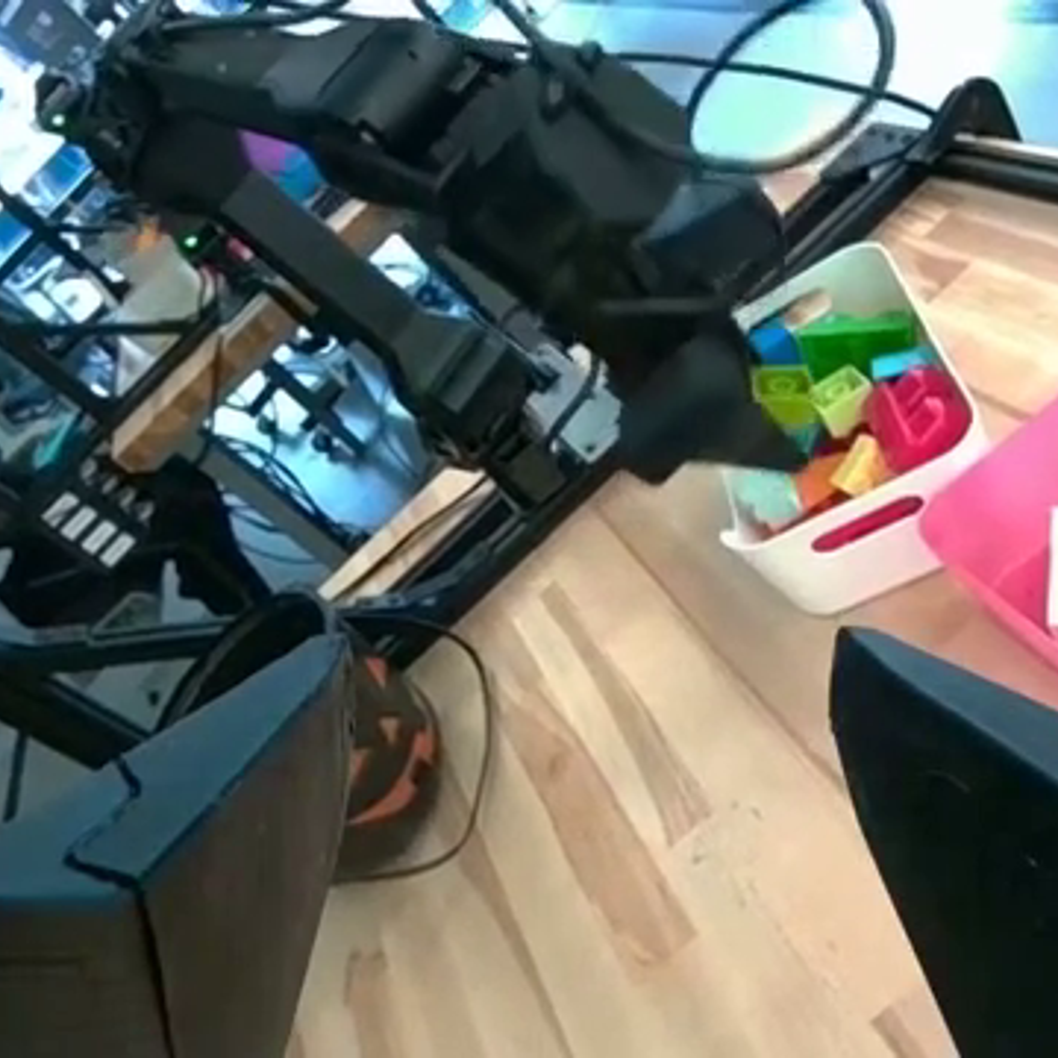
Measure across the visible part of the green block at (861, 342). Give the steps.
Physical size ≈ 6.7 cm
Endpoints: (799, 351), (919, 335)
Size in the image = sqrt((919 - 799)^2 + (351 - 335)^2) = 121 px
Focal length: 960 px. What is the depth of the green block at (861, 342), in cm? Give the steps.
Distance from the camera = focal length * physical size / size in the image = 960 * 6.7 / 121 = 53.2 cm
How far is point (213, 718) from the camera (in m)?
0.083
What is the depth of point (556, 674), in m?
0.638
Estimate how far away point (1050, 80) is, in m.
2.034
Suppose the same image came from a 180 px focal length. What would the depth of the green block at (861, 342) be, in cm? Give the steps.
Distance from the camera = focal length * physical size / size in the image = 180 * 6.7 / 121 = 10.0 cm
